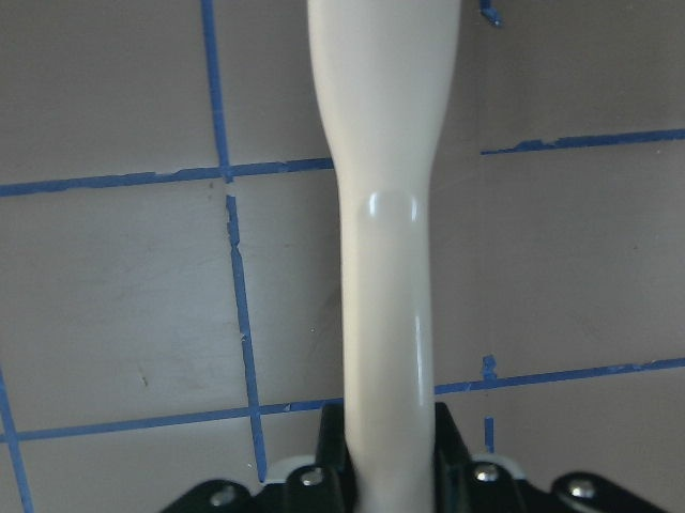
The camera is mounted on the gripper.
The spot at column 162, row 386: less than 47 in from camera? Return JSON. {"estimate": true}
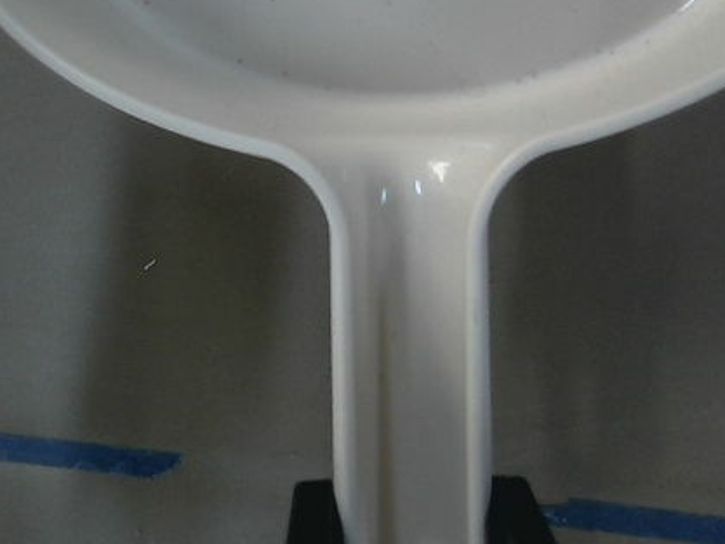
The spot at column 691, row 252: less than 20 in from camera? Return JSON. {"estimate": true}
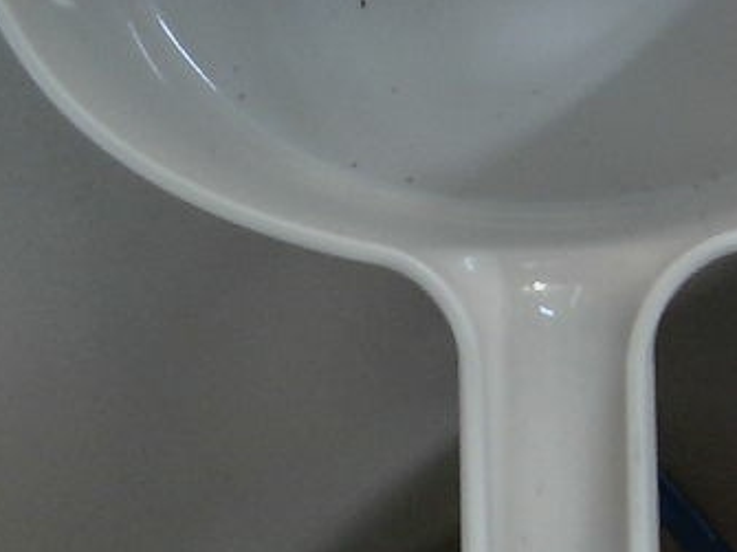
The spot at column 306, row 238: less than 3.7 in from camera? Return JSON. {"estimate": false}
